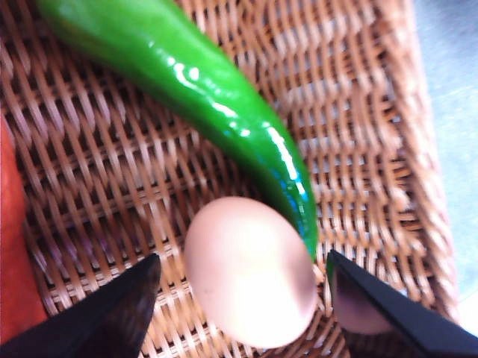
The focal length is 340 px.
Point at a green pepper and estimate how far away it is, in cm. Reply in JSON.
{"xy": [145, 39], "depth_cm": 9.7}
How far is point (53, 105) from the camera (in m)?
0.117
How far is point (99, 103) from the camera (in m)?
0.123
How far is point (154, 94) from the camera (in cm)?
11.1
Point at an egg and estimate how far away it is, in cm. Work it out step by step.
Location: (249, 271)
Edges: (193, 291), (307, 253)
Apparent size = sqrt((307 - 193)**2 + (291 - 253)**2) = 120 px
Actual size ~ 4.3 cm
Distance = focal length * actual size / apparent size = 340 * 4.3 / 120 = 12.2 cm
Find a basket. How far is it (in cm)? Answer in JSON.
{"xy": [118, 174], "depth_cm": 12.9}
